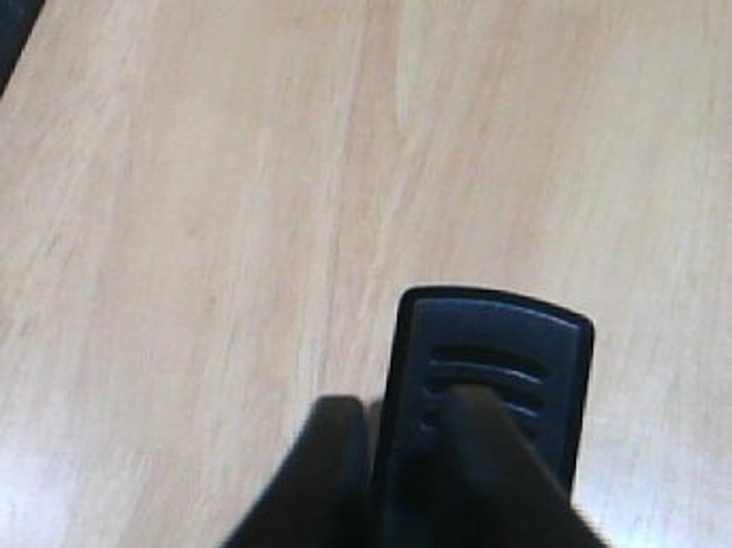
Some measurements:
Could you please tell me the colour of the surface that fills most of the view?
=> Light tan or beige
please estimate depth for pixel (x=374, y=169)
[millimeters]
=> Roughly 257 mm.
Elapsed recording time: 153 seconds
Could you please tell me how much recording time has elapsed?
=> The elapsed recording time is 153 seconds.
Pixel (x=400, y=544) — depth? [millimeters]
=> 157 mm, roughly.
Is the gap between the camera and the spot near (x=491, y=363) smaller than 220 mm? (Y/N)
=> Y
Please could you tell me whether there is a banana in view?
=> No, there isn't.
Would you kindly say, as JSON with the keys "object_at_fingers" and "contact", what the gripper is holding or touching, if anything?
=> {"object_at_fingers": "dark object with rounded corners and curved ridges or slots", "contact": "unclear"}
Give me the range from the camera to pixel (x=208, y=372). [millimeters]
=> I'd estimate 243 mm.
